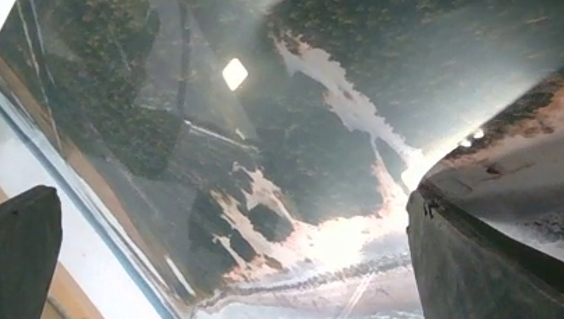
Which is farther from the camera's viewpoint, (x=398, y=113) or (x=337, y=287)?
(x=337, y=287)

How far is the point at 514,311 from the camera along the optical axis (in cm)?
9.1

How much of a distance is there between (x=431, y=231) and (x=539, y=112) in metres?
0.03

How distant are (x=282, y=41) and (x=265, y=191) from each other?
54 millimetres

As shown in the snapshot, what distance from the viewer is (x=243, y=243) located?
0.21 m

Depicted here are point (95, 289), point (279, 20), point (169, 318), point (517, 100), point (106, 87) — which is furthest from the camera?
point (95, 289)

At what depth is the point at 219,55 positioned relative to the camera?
16.5cm

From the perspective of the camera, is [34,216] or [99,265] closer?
[34,216]

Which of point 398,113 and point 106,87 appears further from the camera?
point 106,87

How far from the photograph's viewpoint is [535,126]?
126mm

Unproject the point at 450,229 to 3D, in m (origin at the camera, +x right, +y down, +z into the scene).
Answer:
(0.032, 0.013, 0.119)

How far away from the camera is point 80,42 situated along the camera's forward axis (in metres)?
0.20

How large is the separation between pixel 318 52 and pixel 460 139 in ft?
0.13

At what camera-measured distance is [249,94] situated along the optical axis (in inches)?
6.57

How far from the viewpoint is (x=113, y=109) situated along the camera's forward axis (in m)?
0.21

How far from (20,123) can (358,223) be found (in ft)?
0.52

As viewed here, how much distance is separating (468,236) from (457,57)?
3.9cm

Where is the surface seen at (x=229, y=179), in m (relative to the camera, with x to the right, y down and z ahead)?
(-0.017, 0.006, 0.194)

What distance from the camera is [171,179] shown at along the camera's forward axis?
211 mm

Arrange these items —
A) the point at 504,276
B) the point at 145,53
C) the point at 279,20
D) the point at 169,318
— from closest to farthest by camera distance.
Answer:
the point at 504,276, the point at 279,20, the point at 145,53, the point at 169,318

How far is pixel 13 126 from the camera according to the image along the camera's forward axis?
257mm

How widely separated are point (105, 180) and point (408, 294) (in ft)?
0.41

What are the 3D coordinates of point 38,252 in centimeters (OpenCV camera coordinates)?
(-5.4, 2.1, 13.3)
